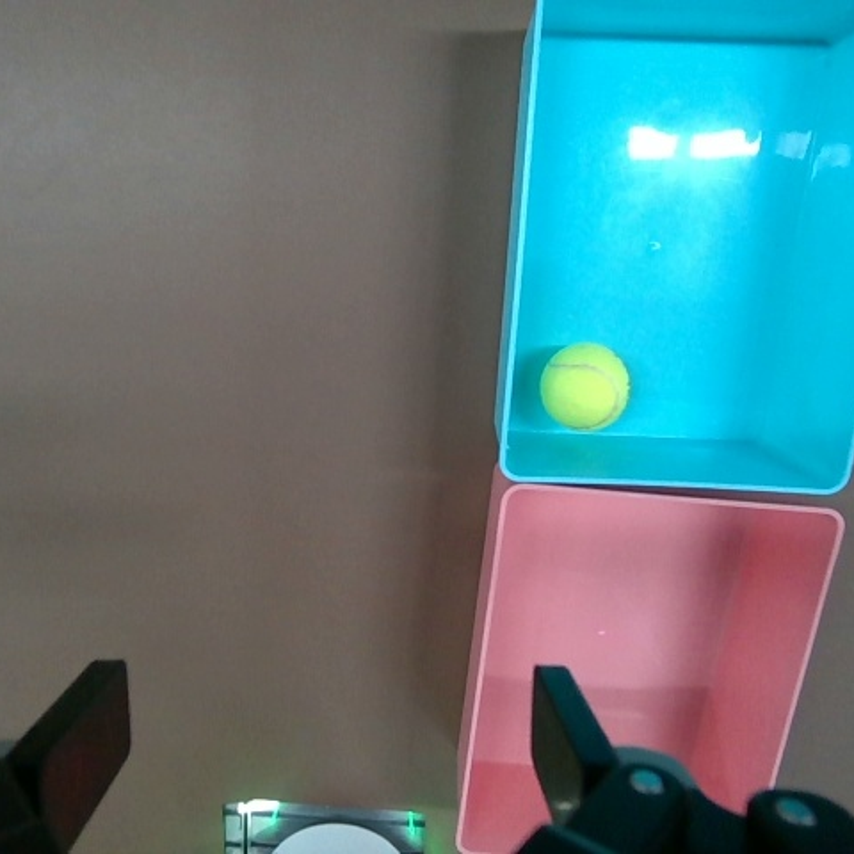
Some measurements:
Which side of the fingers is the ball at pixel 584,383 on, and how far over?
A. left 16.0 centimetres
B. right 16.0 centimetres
B

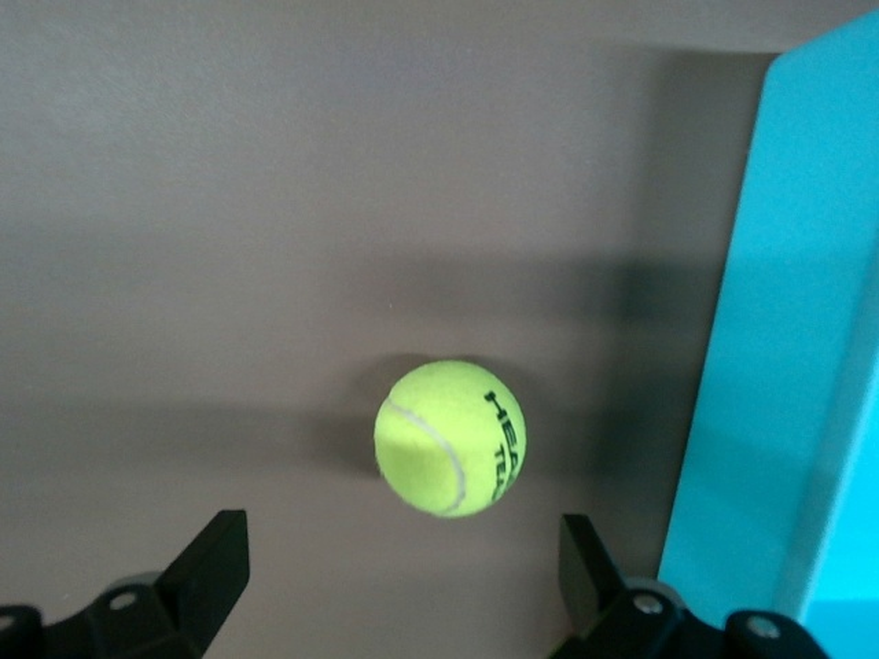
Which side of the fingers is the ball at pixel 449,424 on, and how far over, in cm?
right 1.4 centimetres

